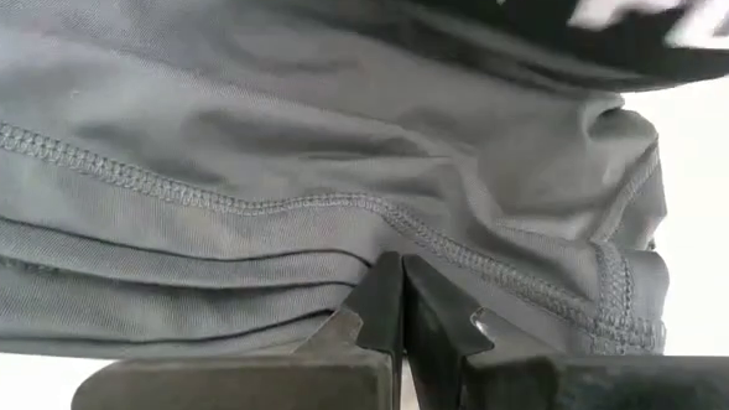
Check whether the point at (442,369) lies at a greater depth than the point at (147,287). No.
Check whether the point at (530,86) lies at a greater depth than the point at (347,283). Yes.
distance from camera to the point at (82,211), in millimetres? Approx. 97 millimeters.
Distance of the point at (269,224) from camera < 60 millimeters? No.
